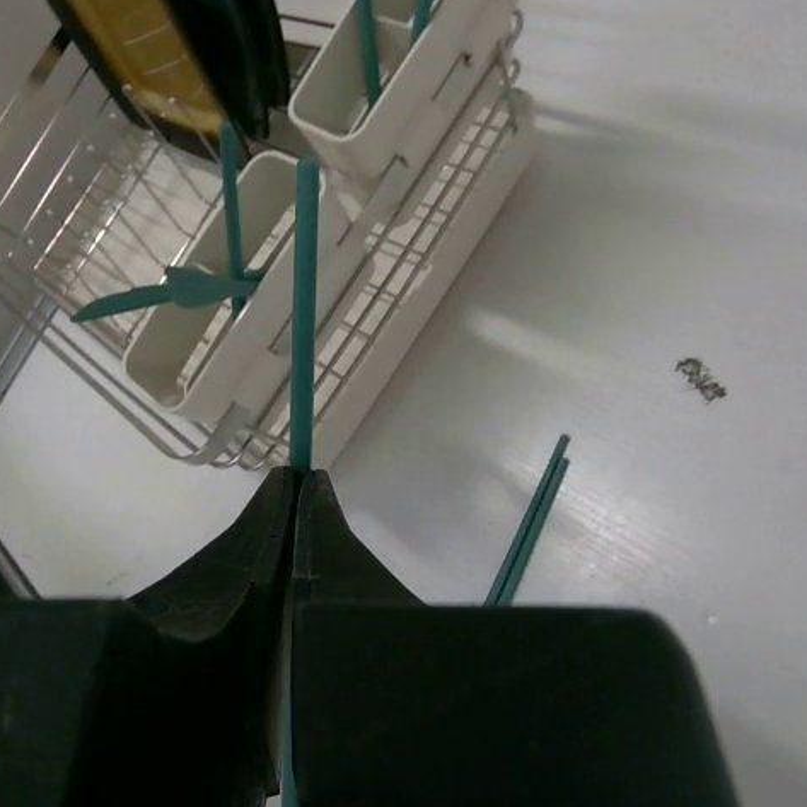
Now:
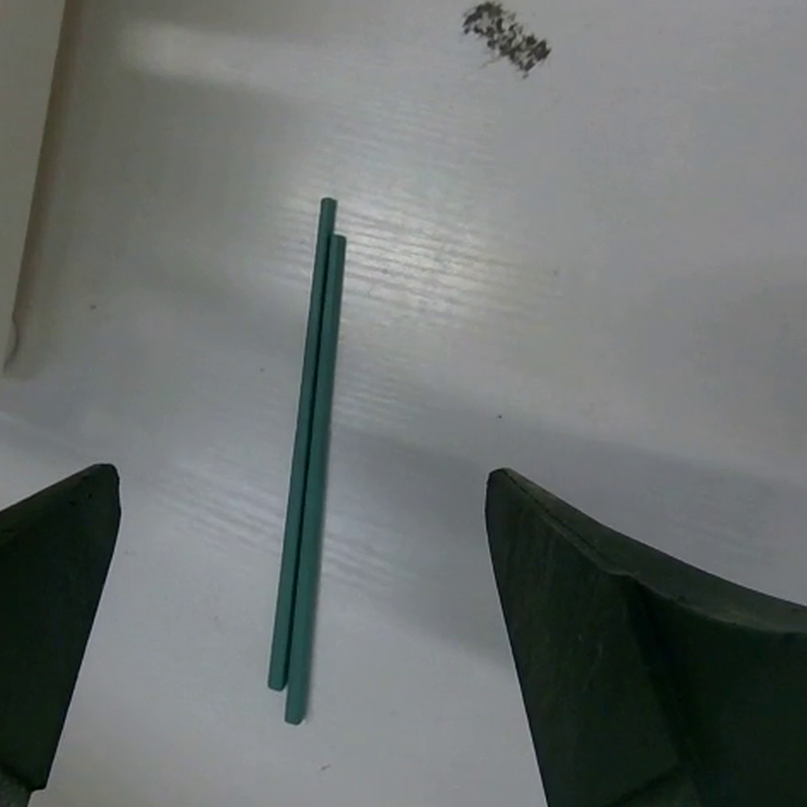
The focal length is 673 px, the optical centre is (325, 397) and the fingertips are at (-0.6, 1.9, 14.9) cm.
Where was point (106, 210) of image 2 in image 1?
[422, 402]
